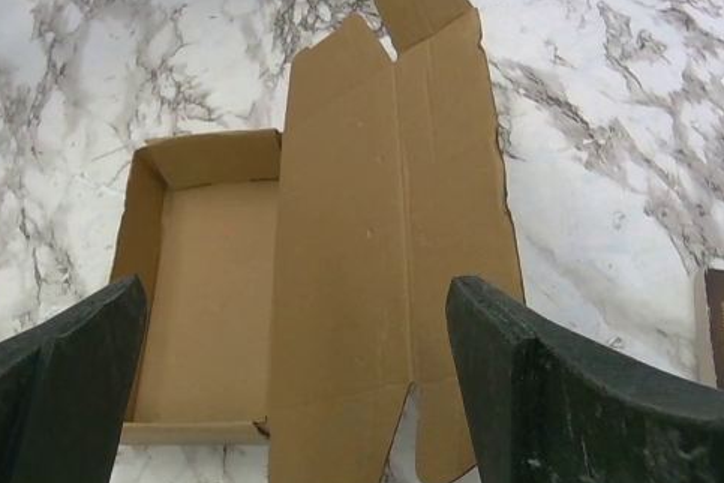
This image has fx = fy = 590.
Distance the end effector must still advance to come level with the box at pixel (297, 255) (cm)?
10
